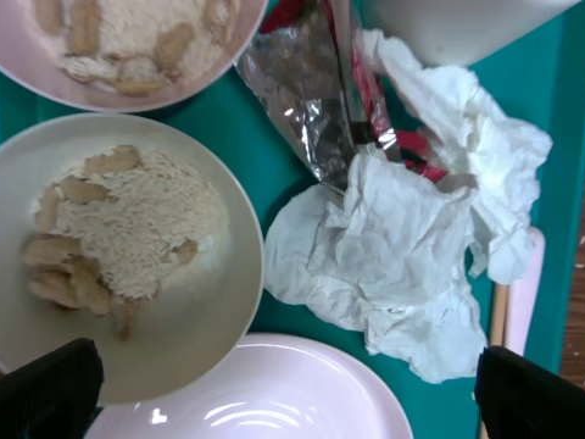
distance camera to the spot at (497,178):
19.9 cm.
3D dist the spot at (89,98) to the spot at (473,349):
24.2 cm.
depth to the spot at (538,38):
21.7 cm.
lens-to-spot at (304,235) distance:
19.8 cm.
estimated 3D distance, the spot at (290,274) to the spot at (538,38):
18.8 cm.
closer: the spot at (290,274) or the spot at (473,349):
The spot at (290,274).
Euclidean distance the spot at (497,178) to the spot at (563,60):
8.4 cm.
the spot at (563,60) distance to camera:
21.8 cm.
